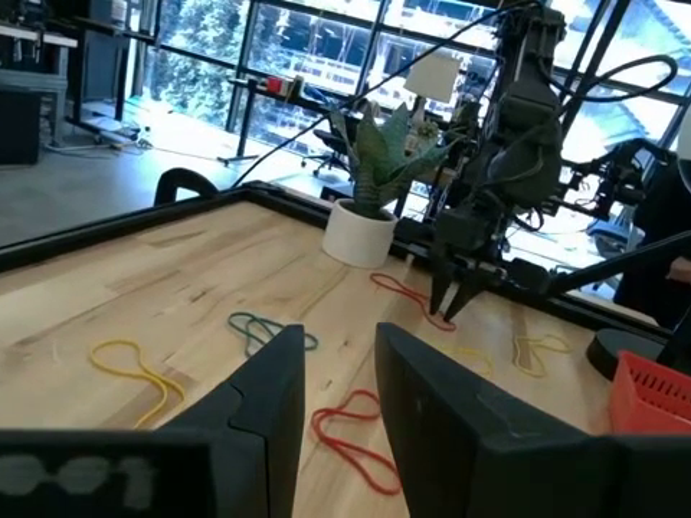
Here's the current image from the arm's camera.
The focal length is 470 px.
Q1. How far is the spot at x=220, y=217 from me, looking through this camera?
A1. 714 millimeters

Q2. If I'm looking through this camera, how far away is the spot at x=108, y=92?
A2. 4053 millimeters

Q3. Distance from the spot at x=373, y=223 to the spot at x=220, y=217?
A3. 239 millimeters

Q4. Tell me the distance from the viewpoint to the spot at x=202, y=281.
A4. 503 millimeters

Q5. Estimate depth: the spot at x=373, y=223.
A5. 662 millimeters

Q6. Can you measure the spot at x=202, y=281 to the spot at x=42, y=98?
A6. 3702 millimeters

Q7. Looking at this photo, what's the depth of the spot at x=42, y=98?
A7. 3286 millimeters

